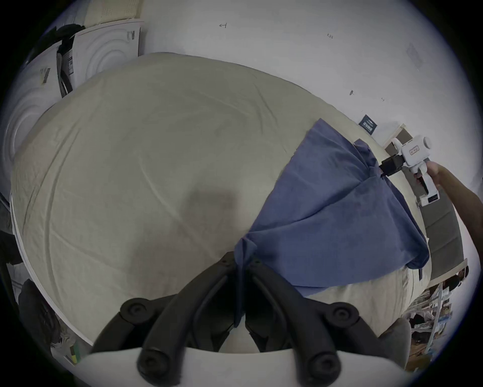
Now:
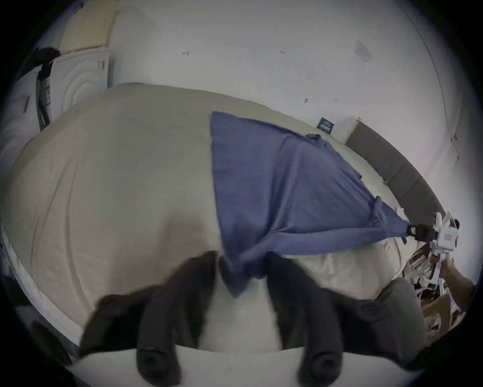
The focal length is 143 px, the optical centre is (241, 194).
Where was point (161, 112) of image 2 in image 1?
[182, 78]
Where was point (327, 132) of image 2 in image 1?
[368, 132]
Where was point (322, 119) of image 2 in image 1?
[366, 116]
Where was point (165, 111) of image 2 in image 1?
[187, 78]
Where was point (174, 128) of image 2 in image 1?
[190, 95]
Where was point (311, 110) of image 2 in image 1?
[355, 105]
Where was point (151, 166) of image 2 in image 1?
[146, 134]
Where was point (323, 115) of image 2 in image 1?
[367, 113]
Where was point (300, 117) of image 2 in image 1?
[342, 109]
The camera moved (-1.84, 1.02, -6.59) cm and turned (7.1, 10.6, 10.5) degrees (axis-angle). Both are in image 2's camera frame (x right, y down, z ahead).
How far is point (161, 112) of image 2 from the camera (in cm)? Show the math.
Same point in image 1: (182, 78)
Lens distortion: too large to triangulate
Estimated depth ≈ 34.1 cm
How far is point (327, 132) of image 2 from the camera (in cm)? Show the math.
Same point in image 1: (368, 132)
Lens distortion: too large to triangulate
Estimated depth ≈ 114.3 cm
